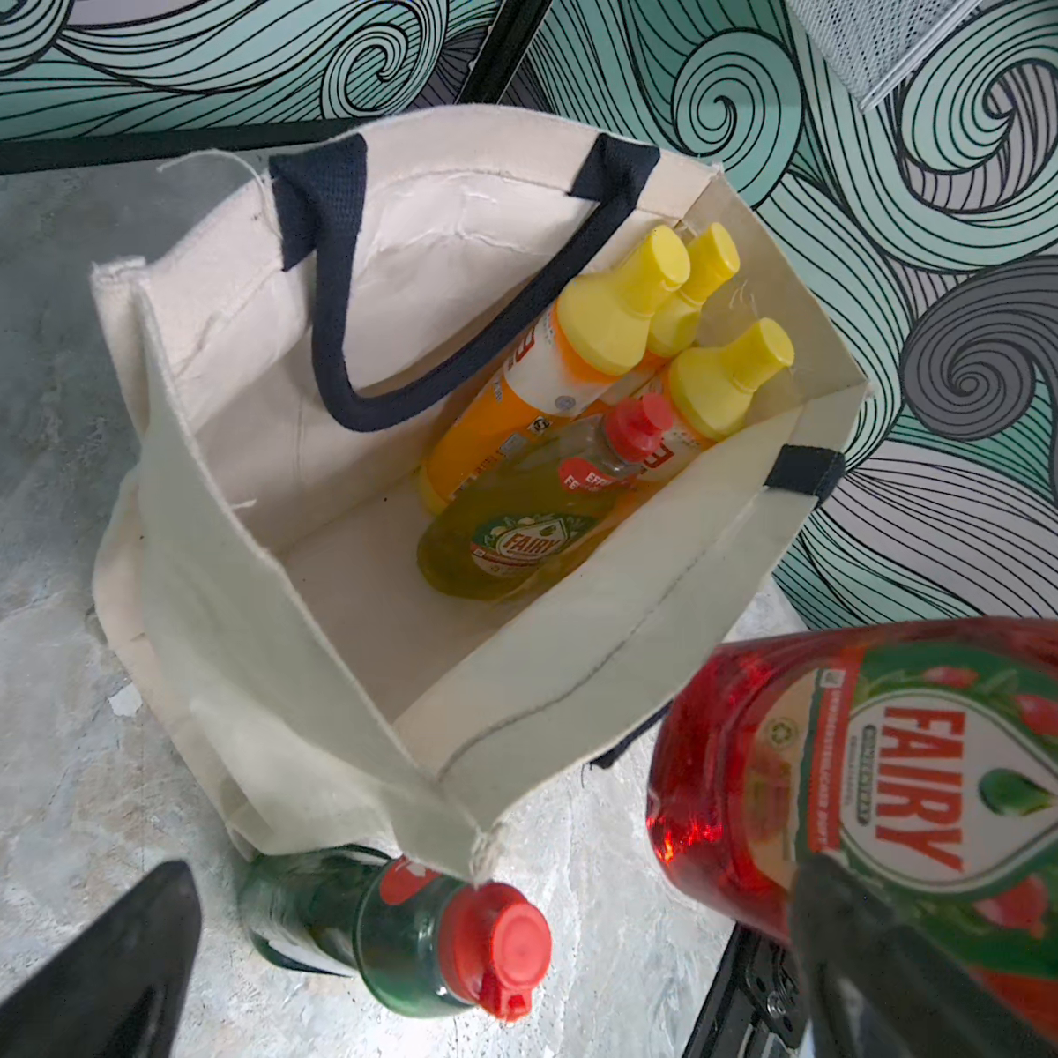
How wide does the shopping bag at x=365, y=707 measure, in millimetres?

180 millimetres, roughly.

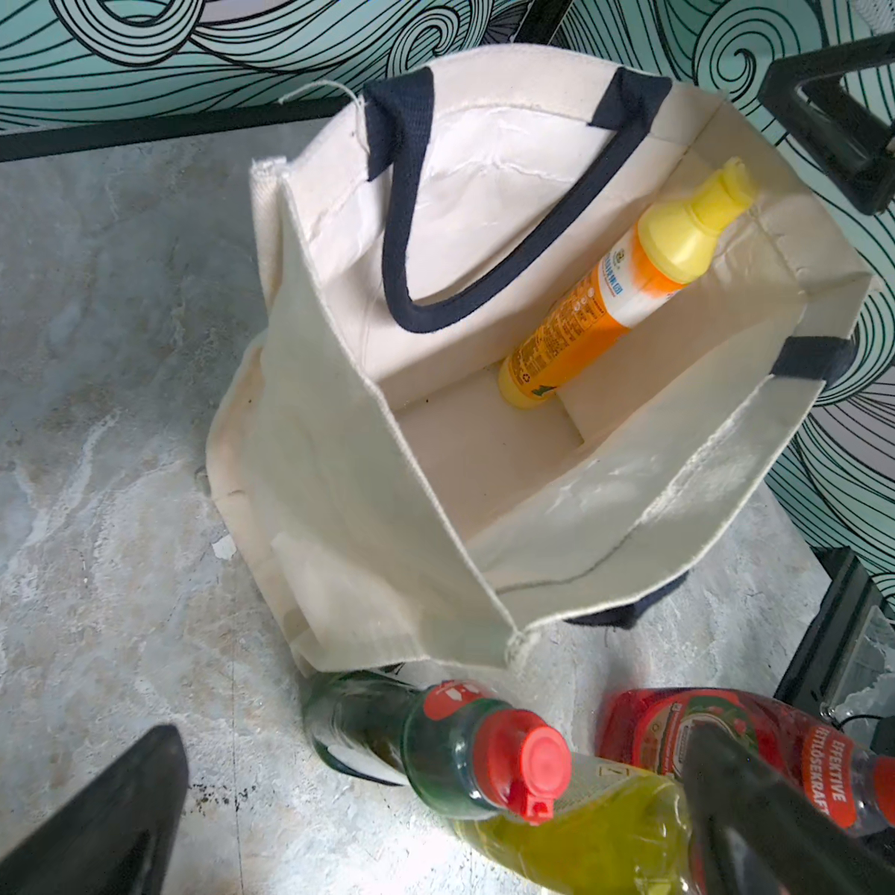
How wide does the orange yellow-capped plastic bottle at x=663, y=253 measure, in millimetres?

50 millimetres, roughly.

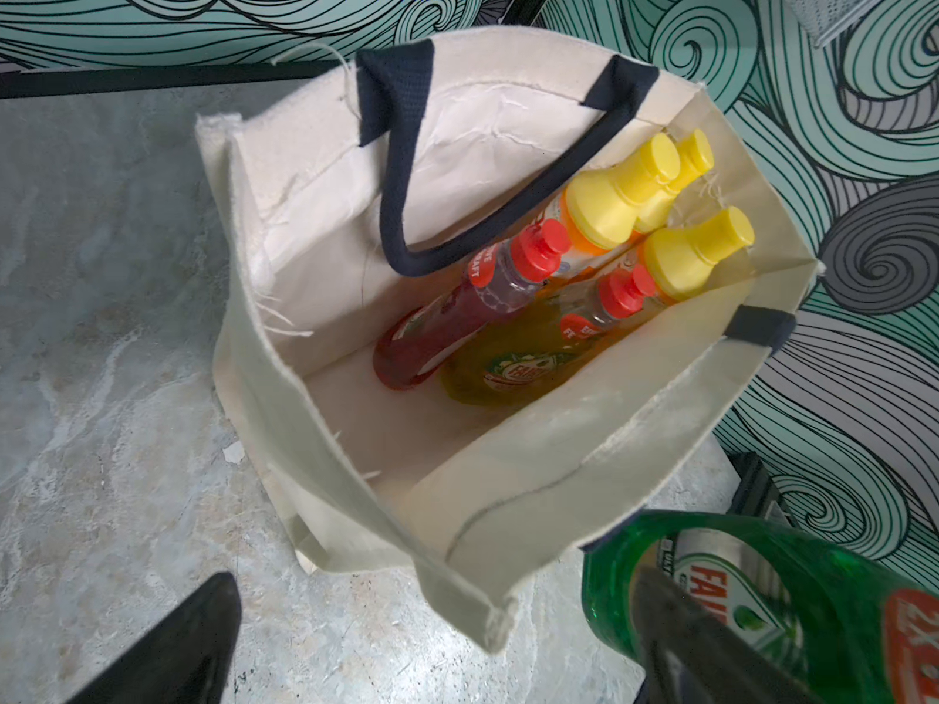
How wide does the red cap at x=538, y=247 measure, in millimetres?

36 millimetres, roughly.

